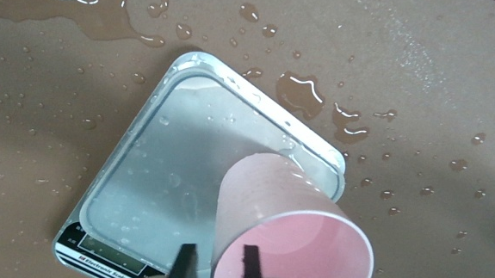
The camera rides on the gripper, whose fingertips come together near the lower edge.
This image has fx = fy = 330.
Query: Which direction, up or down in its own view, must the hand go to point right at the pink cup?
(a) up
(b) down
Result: (a) up
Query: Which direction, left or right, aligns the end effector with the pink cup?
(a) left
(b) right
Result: (b) right
